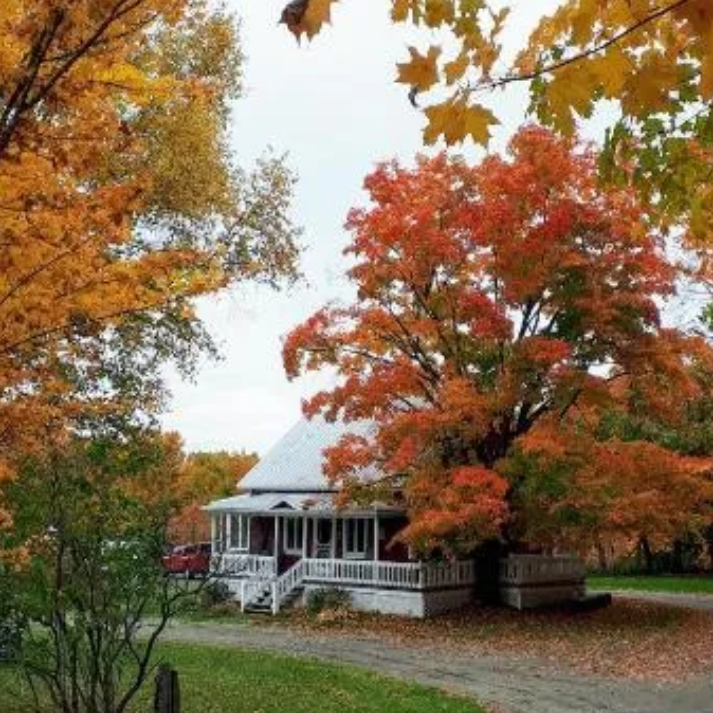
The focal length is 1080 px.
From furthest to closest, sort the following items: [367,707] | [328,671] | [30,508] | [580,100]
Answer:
[328,671] → [367,707] → [30,508] → [580,100]

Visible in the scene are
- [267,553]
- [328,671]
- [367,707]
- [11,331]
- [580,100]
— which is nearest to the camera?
[580,100]

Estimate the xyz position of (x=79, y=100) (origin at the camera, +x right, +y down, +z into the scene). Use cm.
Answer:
(-211, -195, 838)

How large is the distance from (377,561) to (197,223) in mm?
14493

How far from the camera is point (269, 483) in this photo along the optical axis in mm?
40359

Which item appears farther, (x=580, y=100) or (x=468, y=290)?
(x=468, y=290)

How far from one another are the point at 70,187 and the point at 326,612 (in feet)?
77.5

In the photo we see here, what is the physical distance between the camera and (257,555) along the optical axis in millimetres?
37500

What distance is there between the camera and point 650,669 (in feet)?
68.6

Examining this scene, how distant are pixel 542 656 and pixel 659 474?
668cm

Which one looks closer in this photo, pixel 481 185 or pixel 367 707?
pixel 367 707

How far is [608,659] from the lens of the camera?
22.5 meters

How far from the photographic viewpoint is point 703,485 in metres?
27.4

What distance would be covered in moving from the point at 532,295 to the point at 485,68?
939 inches

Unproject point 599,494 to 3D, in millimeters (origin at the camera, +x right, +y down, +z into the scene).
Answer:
(5933, 3357, 26226)

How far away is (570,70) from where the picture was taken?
127 inches

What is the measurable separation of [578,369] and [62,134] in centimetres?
2094

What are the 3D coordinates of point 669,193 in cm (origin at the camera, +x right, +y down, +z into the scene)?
(164, -85, 568)

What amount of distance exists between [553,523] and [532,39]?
24.9 meters

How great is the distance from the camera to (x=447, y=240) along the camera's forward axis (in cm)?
2704

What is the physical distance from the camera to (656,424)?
142 feet

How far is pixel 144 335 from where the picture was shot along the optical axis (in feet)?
61.1

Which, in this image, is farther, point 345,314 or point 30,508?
point 345,314
